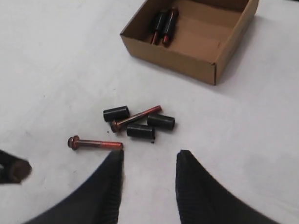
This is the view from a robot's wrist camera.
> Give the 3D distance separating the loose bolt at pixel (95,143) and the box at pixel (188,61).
approx 162 millimetres
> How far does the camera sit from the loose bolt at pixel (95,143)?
It's about 320 millimetres away.
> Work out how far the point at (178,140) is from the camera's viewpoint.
About 306 millimetres.
